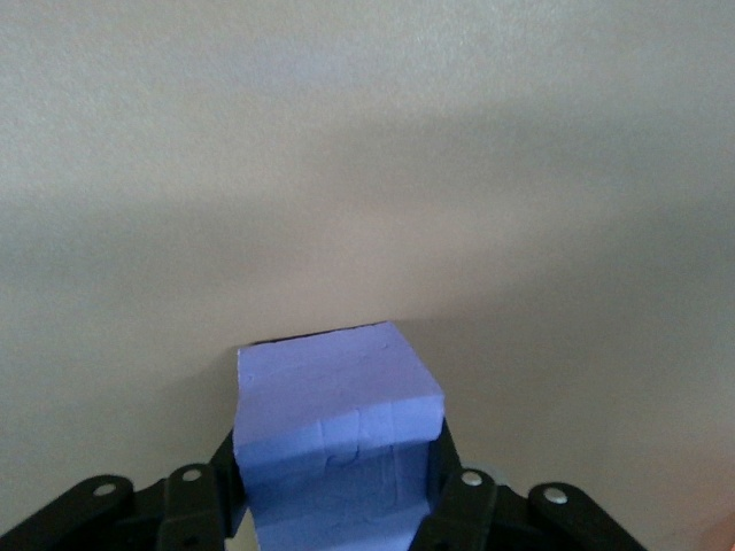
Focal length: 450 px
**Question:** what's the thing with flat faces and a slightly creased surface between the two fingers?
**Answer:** It's a block, coloured bluish purple.

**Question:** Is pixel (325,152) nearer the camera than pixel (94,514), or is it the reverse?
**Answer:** pixel (94,514)

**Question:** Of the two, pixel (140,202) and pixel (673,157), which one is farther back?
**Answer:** pixel (673,157)

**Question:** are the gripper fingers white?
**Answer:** No, they're black.

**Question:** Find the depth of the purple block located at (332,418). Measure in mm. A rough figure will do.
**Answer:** 119 millimeters

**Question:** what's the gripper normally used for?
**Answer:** It's used for grasping and holding objects so a robot or person can move them.

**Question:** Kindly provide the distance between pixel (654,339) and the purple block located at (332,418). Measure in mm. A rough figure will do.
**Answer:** 163 millimeters

